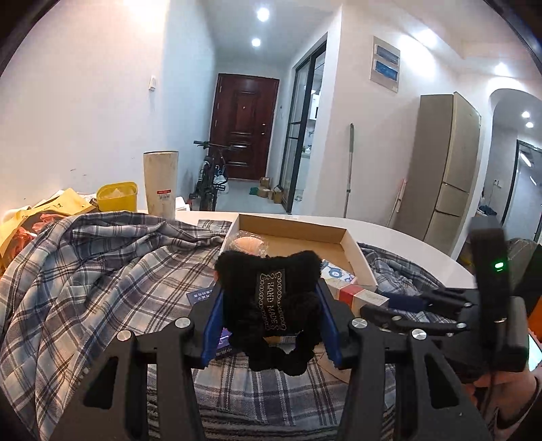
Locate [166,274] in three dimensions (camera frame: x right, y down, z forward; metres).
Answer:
(-0.163, 0.072, 0.292)

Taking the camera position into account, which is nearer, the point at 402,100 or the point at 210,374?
the point at 210,374

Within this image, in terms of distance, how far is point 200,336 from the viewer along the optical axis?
72 mm

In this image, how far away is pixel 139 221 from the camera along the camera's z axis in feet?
1.108

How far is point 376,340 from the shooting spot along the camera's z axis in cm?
6.4

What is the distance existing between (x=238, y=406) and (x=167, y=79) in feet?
5.778

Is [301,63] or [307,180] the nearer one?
[307,180]

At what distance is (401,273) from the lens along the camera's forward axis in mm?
363

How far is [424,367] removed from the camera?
4.5 centimetres

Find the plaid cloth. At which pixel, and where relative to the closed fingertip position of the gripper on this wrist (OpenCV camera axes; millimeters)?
(101, 271), offset (-255, 29, 102)

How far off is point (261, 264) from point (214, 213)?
1.522 ft

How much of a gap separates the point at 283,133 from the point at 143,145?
2.569 metres

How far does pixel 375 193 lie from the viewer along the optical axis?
67.35 inches

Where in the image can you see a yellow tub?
[117,196]

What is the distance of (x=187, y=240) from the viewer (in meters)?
0.363

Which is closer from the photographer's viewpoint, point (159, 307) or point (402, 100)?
point (159, 307)

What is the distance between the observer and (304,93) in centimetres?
226.2

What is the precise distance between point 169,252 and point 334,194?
153.7 centimetres

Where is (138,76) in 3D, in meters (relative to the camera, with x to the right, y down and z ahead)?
(-0.712, -0.821, 0.716)
